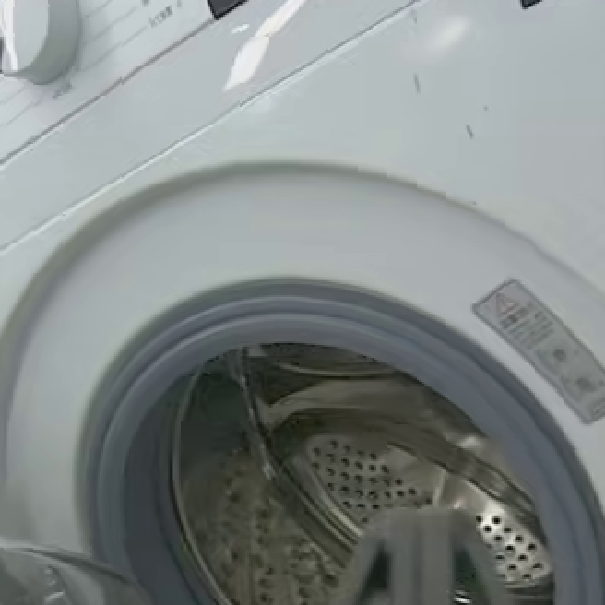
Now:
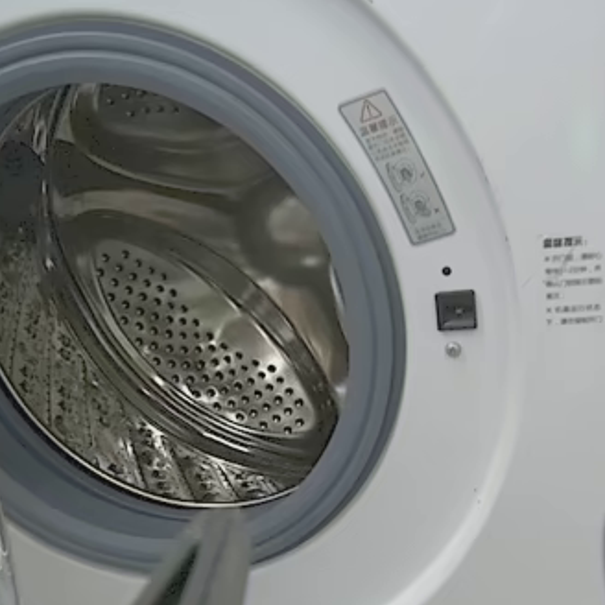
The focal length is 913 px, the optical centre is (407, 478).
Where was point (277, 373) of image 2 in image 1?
[502, 524]
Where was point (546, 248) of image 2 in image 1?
out of view
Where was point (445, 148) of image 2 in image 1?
[594, 319]
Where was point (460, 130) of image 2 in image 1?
[604, 299]
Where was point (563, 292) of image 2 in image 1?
out of view
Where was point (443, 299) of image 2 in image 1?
out of view
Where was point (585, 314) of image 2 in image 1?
out of view
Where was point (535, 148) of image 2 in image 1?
out of view
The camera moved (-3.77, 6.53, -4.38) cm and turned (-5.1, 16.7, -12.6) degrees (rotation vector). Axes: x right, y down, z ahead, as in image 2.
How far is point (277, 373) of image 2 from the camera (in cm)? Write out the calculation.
In image 1: (502, 524)
Lens distortion: small
Without the rotation = (502, 524) rotated by (5.1, -16.7, 12.6) degrees = (232, 433)
Shift in y = 433 - 373 = 60 px
Pixels from centre = 433 - 478 = -45 px
Depth = (focal length · move down - pixels from centre · move ahead) / shift = (913 · 6.53 - (-45) · (-4.38)) / 60 = (5961.89 - 197.1) / 60 = 5764.79 / 60 = 96.1 cm
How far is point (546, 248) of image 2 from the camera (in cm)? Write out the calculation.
In image 1: out of view, so can't triangulate
Depth by eye ≈ 46.6 cm
